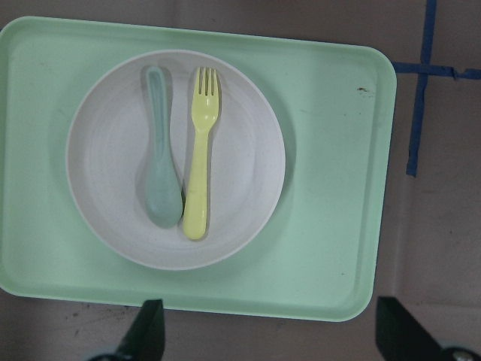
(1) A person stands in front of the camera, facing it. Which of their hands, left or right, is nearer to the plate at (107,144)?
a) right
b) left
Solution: a
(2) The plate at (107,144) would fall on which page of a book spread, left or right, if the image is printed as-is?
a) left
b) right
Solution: a
